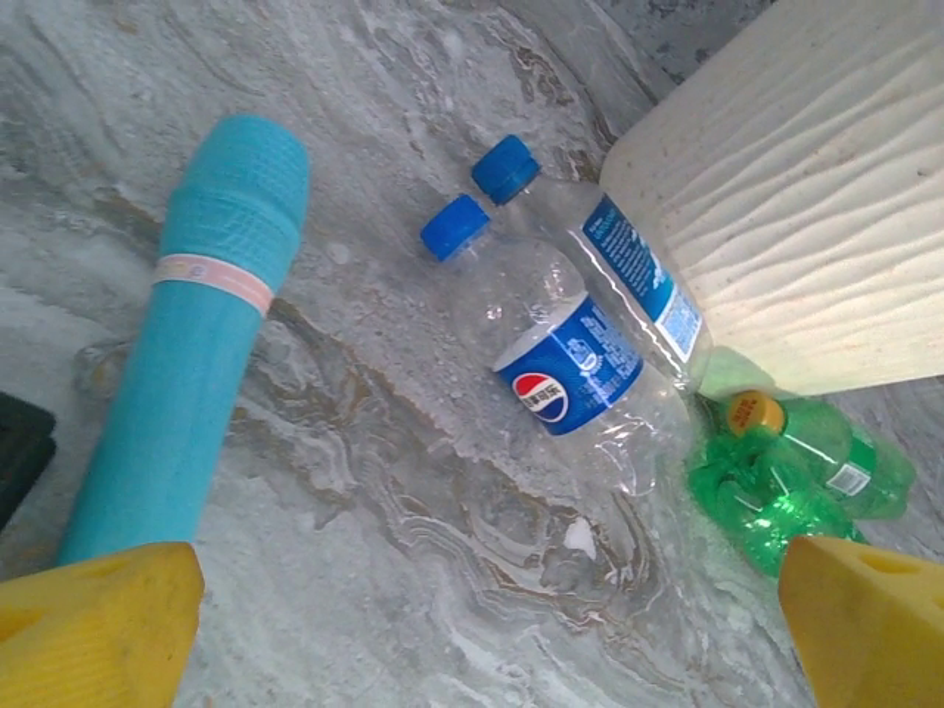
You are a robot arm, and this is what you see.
Which vertical direction in the frame gets the blue-capped bottle at pixel [525, 316] over to the blue cap at pixel [506, 170]?
Answer:
up
Which lateral direction should the end effector move to line up with the blue-capped bottle at pixel [525, 316]?
Answer:
right
